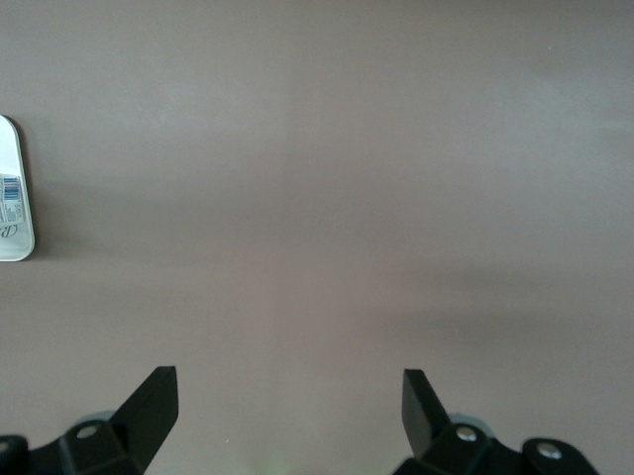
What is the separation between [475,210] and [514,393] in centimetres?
31.4

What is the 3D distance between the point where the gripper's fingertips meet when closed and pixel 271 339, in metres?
0.47

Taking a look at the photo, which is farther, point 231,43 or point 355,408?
point 355,408

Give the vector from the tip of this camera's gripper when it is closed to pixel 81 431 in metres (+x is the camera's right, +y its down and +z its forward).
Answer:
(-0.055, -0.006, -0.058)

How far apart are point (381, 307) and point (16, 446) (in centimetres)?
52.9

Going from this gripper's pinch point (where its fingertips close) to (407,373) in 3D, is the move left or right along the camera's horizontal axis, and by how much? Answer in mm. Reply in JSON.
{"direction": "right", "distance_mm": 45}

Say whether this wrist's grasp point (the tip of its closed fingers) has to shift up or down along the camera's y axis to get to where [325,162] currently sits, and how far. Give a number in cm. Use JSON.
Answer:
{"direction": "up", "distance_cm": 17.1}

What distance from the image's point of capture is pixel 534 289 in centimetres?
59.0

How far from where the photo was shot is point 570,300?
1.943 feet

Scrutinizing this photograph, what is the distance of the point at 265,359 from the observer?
621 millimetres

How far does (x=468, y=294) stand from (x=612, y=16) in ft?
1.41

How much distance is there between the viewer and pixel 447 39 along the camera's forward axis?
52.6 centimetres

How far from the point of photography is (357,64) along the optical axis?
0.54 m

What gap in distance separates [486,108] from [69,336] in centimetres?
73.7

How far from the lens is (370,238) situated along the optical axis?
58.0 cm

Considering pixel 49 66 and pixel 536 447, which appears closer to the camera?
pixel 536 447

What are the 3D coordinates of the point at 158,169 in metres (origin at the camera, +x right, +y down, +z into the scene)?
(-0.238, -0.103, 0.567)

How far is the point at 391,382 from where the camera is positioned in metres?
0.62

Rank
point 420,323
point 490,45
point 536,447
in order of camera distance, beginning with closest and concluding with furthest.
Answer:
1. point 536,447
2. point 490,45
3. point 420,323

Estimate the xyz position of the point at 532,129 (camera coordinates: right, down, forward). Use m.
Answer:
(0.306, -0.158, 0.546)

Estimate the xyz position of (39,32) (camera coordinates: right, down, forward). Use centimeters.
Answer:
(-39.4, -29.1, 53.5)

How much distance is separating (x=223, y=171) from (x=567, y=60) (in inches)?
20.10

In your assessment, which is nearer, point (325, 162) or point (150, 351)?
point (325, 162)

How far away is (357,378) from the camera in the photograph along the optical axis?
624 mm

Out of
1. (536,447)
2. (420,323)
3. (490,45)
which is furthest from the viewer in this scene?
(420,323)

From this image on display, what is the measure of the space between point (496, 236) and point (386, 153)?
0.21 m

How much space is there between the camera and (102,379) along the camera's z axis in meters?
0.63
